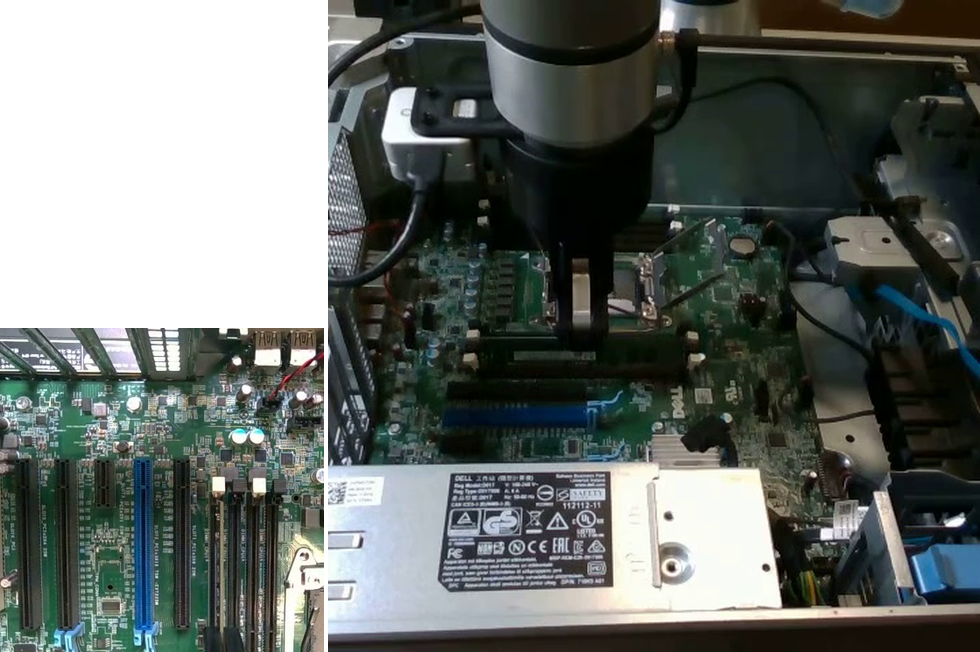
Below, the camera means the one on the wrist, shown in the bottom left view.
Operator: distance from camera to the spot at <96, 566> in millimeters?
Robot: roughly 192 millimeters
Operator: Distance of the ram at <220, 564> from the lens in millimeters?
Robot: roughly 186 millimeters
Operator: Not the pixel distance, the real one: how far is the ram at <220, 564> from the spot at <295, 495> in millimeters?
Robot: roughly 57 millimeters
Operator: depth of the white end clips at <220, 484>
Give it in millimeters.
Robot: roughly 170 millimeters
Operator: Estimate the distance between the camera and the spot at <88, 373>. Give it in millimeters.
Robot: roughly 188 millimeters
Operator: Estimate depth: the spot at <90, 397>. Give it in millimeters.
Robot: roughly 192 millimeters
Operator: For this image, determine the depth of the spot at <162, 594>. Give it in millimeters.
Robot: roughly 189 millimeters
